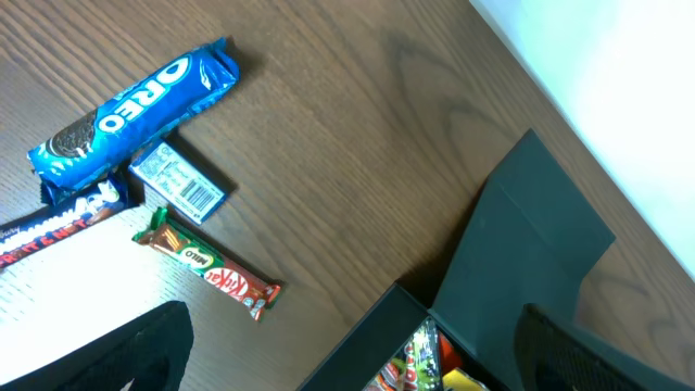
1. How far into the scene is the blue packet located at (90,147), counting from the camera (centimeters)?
27.4
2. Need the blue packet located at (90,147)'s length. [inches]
6.8
